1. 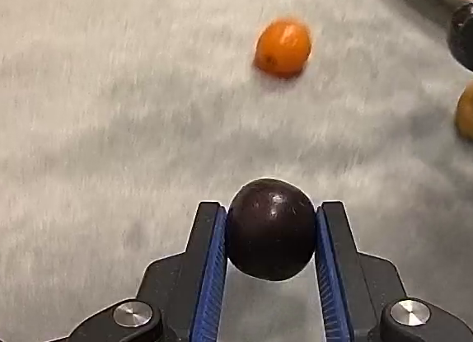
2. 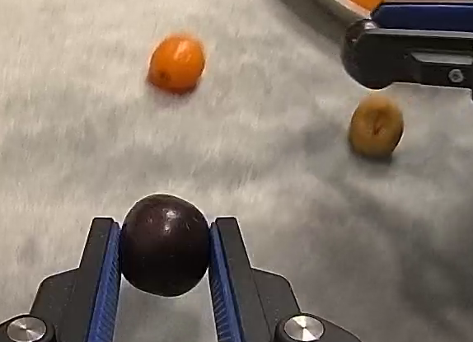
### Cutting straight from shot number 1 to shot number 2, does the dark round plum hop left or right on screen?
left

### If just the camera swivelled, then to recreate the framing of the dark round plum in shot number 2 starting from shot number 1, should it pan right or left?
right

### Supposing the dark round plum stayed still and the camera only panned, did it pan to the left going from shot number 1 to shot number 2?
no

